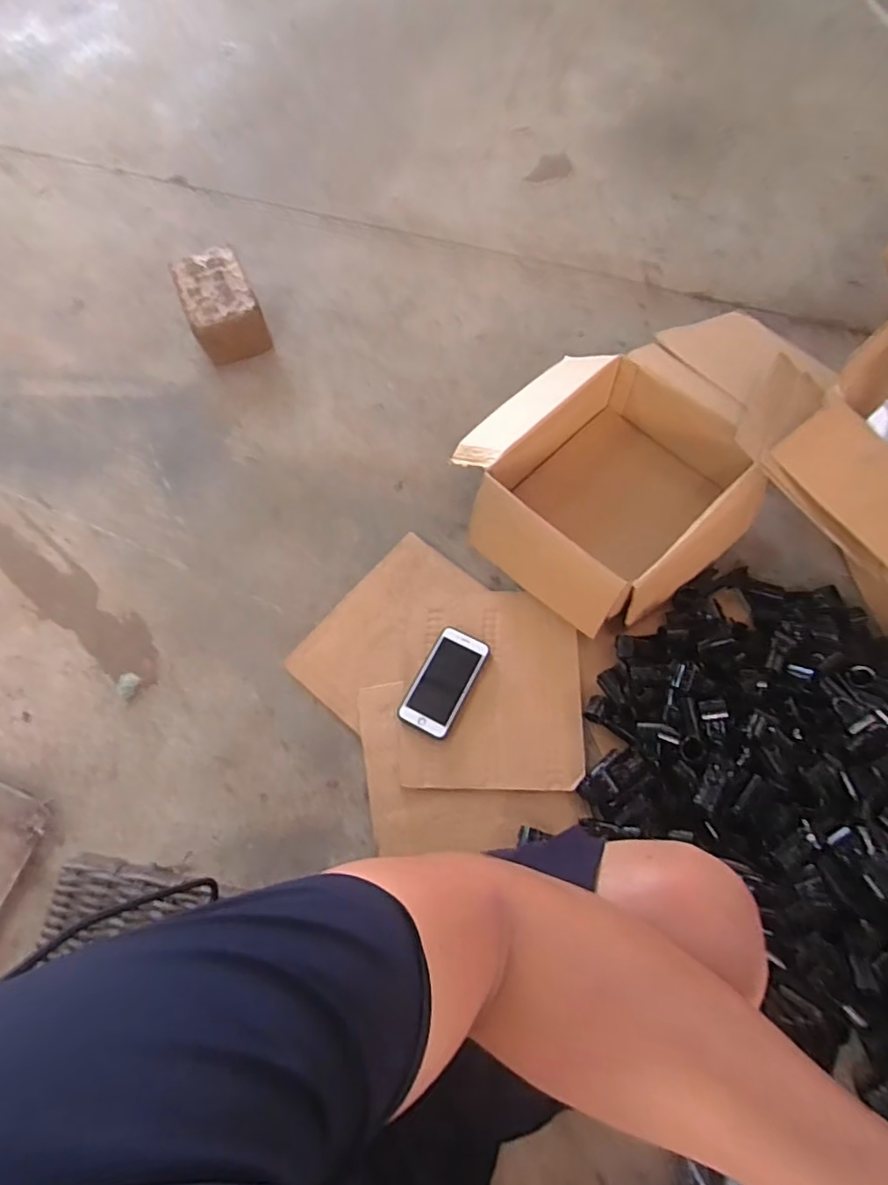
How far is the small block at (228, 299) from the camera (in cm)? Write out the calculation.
Edge pixels: (198, 253), (241, 362)
Real size across the line of sight: about 22.2 cm
Apparent size = sqrt((241 - 198)^2 + (362 - 253)^2) = 117 px
Focal length: about 580 px
Depth = focal length * real size / apparent size = 580 * 22.2 / 117 = 110.1 cm
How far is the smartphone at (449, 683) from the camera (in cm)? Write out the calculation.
Edge pixels: (468, 635), (418, 731)
Real size across the line of sight: about 15.8 cm
Apparent size = sqrt((468 - 418)^2 + (731 - 635)^2) = 108 px
Depth = focal length * real size / apparent size = 580 * 15.8 / 108 = 84.9 cm
